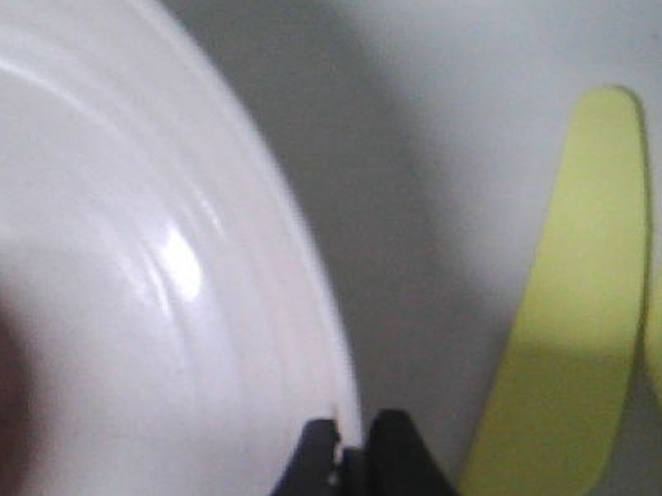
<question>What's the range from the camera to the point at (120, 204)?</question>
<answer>155 mm.</answer>
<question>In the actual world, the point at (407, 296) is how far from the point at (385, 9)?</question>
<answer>59 mm.</answer>
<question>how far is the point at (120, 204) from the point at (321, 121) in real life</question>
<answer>44 mm.</answer>
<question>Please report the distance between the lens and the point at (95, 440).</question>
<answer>163 mm.</answer>
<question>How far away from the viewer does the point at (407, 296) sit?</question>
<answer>156 mm.</answer>
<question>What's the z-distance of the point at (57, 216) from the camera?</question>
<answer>160 mm.</answer>
